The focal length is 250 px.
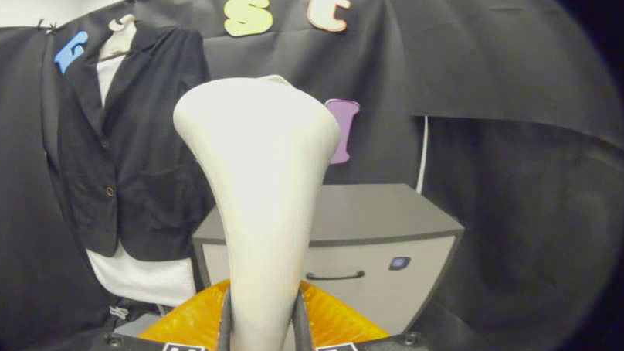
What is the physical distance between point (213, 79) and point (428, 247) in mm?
895

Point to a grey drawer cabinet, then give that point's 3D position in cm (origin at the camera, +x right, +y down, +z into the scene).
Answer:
[376, 247], at (12.4, 15.1, 43.6)

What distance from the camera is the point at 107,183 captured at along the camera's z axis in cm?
39.5

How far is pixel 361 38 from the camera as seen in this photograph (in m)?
0.85

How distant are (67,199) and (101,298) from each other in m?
1.19

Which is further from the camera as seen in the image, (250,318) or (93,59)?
(93,59)

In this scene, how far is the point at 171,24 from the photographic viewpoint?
27.04 inches

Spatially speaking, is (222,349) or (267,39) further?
(267,39)

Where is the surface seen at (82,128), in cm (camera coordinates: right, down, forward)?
(-49.4, -12.7, 36.0)

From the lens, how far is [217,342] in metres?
0.07

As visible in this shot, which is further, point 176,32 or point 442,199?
point 442,199

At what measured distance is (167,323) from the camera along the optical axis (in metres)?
0.07

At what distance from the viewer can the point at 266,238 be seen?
4.40 inches

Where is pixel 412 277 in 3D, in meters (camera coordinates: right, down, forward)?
(0.231, 0.247, 0.470)

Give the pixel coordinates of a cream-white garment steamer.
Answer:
(262,193)

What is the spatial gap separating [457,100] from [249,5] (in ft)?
2.83

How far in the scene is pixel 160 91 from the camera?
0.41 meters

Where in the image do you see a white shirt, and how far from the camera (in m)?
(145, 279), 0.462 m

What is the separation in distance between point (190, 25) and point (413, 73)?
35.31 inches

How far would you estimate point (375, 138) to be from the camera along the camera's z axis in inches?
38.86
